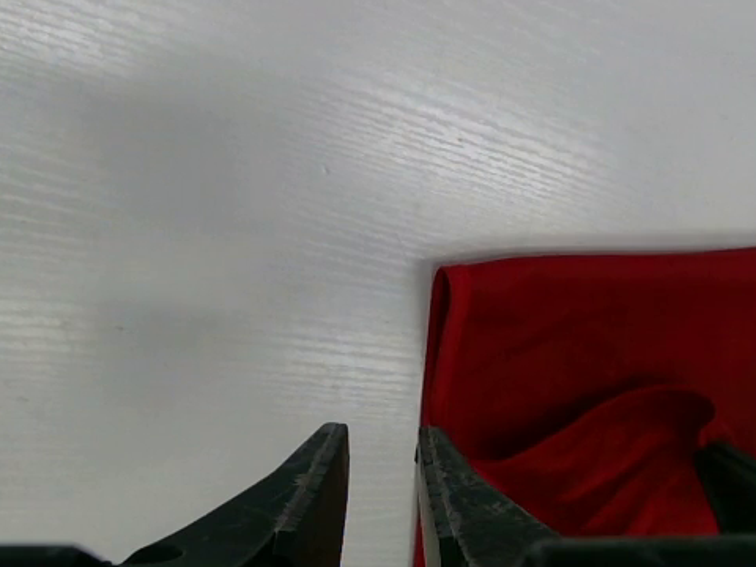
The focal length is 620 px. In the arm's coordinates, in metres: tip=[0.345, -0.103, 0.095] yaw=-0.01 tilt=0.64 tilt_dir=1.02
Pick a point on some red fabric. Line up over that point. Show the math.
Red fabric: at (581, 374)
Where the gripper would land: (306, 335)
Error right in the image ~ 0.120 m
Error up in the image ~ -0.031 m
Image right, in the arm's axes = (cos(yaw), sin(yaw)) = (cos(-0.01), sin(-0.01)) = (1.000, -0.010)
Image up, in the arm's axes = (-sin(yaw), cos(yaw)) = (0.010, 1.000)
Move = error right * image right + error up * image up = 0.120 * (1.000, -0.010) + (-0.031) * (0.010, 1.000) = (0.120, -0.032) m
New position = tip + move = (0.345, -0.103) + (0.120, -0.032) = (0.465, -0.135) m
Length of the move = sqrt(0.120**2 + (-0.032)**2) = 0.124 m
Lined up to begin with (within 0.02 m)? 0.124 >= 0.02, so no
